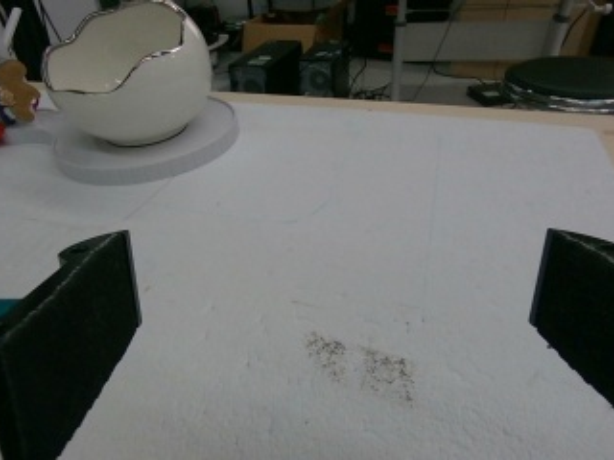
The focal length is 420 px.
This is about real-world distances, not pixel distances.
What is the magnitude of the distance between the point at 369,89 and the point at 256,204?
204.8 cm

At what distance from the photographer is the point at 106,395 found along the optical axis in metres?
0.18

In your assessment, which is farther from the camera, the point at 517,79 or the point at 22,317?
the point at 517,79

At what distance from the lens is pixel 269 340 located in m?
0.20

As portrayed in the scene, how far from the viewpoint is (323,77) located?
1723 mm

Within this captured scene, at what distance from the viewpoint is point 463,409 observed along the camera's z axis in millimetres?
172

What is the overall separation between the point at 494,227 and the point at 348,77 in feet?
5.84

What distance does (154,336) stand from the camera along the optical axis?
20.6 centimetres

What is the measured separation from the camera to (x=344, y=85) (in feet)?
6.14

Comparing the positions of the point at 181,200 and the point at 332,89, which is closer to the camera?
the point at 181,200

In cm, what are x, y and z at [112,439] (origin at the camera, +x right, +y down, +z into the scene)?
(-7.9, 8.5, 16.5)

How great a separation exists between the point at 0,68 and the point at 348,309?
0.39m

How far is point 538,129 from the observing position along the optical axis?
1.222 ft

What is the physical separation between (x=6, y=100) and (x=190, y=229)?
0.26m

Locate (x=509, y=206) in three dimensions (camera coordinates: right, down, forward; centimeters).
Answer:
(13.5, -1.6, 28.3)

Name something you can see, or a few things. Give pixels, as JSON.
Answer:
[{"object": "white egg-shaped bowl", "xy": [125, 71]}]

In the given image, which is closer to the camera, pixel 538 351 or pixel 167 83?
pixel 538 351

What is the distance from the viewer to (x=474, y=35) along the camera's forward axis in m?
1.94
